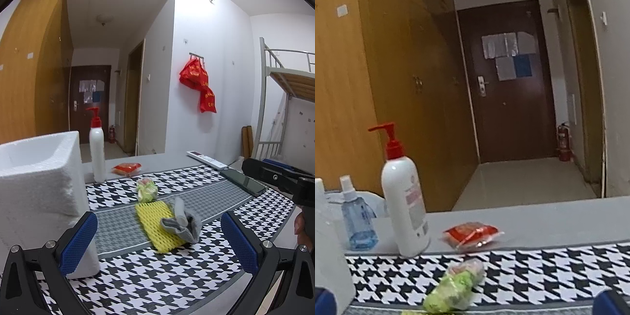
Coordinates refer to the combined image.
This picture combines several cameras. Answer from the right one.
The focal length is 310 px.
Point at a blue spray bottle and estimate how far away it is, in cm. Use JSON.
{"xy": [358, 221], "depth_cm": 49.7}
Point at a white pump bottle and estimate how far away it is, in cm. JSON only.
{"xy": [405, 205], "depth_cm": 43.2}
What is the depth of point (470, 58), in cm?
358.6
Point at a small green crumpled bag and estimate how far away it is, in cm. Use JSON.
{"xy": [456, 289], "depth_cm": 31.5}
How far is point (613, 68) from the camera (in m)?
1.474
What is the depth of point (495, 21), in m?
3.355
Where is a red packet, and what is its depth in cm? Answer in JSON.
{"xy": [474, 236], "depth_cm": 44.1}
